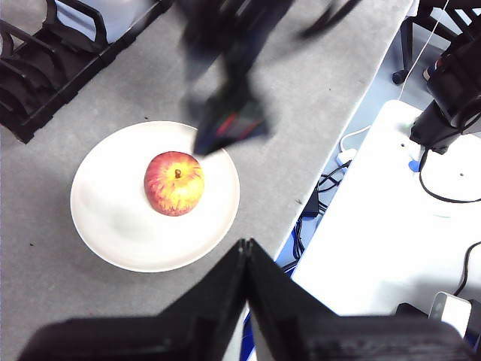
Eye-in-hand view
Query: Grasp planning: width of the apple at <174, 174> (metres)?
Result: Maybe 0.070 metres.
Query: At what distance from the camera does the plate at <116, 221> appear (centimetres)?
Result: It's about 41.8 centimetres away.
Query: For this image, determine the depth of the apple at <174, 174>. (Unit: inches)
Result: The camera is 16.0 inches from the apple at <174, 174>.
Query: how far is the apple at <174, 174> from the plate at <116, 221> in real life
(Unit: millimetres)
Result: They're about 94 millimetres apart.
